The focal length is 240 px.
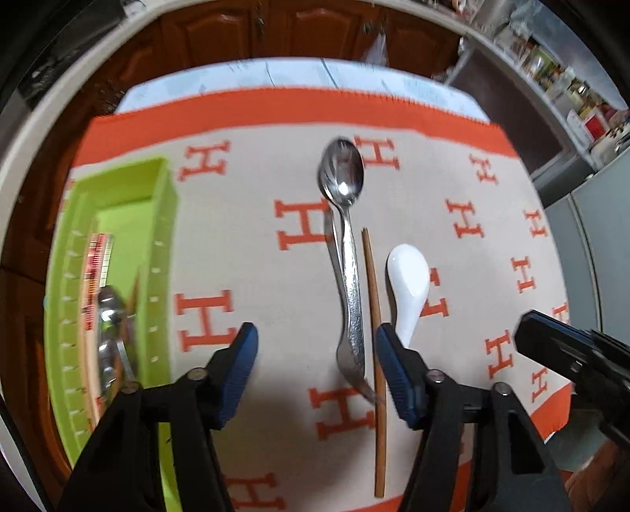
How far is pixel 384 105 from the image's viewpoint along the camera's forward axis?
0.258 meters

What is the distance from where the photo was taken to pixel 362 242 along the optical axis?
196 mm

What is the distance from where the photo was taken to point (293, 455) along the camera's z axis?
0.142m

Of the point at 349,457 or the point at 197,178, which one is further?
the point at 197,178

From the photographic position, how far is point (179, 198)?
18.7 centimetres

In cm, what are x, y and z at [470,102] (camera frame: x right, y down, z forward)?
(31.6, -33.2, 32.8)

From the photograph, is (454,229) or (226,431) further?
(454,229)

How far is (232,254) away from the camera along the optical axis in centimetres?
18.0

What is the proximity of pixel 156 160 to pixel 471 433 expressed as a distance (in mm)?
373

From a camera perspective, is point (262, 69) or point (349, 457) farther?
point (262, 69)

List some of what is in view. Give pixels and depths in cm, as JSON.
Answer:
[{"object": "wooden chopstick", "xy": [374, 315], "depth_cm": 17.8}, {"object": "steel spoon", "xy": [341, 173], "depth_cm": 19.3}, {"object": "green organizer tray", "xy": [157, 244], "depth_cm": 14.4}, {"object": "white ceramic spoon", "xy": [407, 284], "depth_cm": 17.5}, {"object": "orange-and-cream H-pattern cloth", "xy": [236, 244], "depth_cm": 18.2}]

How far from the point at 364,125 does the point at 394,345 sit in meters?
0.245

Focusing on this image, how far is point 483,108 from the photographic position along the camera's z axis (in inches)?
21.83

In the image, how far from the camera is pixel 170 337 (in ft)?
0.510

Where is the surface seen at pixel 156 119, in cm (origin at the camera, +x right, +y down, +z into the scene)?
(-19.4, -18.1, 20.8)

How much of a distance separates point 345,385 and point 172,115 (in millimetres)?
337

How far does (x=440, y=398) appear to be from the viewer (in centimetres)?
6.2

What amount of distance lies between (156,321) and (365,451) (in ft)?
0.609
